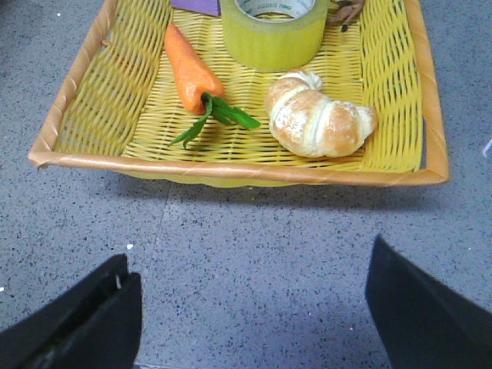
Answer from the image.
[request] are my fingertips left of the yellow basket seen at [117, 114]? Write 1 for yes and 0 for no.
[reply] 0
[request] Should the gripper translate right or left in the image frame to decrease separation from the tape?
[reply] right
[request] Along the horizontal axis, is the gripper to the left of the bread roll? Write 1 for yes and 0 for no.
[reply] 1
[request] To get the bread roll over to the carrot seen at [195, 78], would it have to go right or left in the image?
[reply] left
